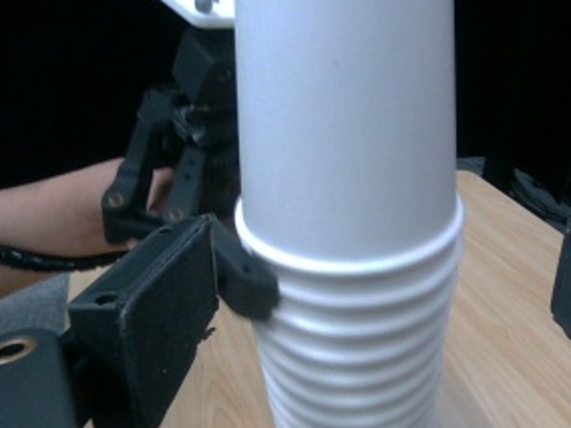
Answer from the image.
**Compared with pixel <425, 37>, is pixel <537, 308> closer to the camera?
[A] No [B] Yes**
A

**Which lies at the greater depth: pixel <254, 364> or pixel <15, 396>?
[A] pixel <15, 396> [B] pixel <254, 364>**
B

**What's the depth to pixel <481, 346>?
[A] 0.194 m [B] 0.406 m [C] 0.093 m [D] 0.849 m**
B

